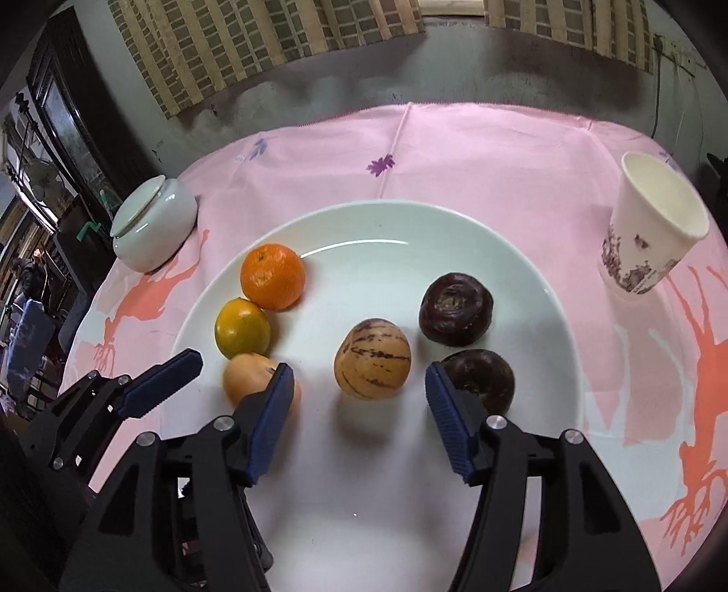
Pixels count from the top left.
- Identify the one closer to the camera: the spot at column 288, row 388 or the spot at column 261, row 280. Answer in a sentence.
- Of the spot at column 288, row 388 and the spot at column 261, row 280, the one in front from the camera's view is the spot at column 288, row 388.
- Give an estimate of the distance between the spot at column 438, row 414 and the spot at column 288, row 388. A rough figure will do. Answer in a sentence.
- A string stretched from the spot at column 438, row 414 to the spot at column 288, row 388 would measure 6 centimeters.
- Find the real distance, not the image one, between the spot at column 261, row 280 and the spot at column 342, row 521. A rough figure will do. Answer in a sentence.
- The distance of the spot at column 261, row 280 from the spot at column 342, row 521 is about 15 centimeters.
